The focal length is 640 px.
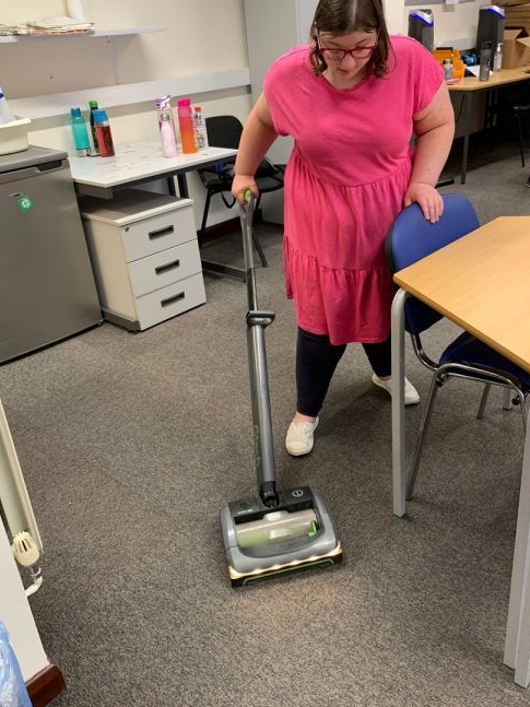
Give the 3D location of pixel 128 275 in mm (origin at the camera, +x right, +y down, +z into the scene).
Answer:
(-619, -353, 2930)

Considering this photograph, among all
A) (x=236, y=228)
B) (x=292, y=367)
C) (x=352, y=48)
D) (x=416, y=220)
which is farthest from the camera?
(x=236, y=228)

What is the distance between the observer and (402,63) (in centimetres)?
154

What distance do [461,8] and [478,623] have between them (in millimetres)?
5603

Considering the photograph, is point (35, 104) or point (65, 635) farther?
point (35, 104)

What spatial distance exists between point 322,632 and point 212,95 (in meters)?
3.32

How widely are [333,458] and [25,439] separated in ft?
3.63

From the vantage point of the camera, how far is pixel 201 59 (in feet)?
12.4

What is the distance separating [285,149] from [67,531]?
9.26ft

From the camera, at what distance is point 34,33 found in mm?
2802

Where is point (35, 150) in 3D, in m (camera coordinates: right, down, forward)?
(-1.00, -0.89, 2.83)

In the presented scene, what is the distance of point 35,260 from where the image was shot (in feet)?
9.19

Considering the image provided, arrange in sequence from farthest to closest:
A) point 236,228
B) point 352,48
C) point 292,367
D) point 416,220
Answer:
1. point 236,228
2. point 292,367
3. point 416,220
4. point 352,48

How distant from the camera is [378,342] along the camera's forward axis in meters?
1.93

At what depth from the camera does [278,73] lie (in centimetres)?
160

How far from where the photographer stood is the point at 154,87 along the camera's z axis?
3545 millimetres

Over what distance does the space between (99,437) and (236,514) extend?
0.81m

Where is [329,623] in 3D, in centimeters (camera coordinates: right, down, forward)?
(15, 64, 155)

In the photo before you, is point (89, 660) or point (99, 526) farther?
point (99, 526)

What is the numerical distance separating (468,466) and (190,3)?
3.05 metres

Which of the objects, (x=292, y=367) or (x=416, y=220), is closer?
(x=416, y=220)

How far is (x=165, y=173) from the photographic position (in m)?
2.89

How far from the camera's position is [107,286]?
3.09 m
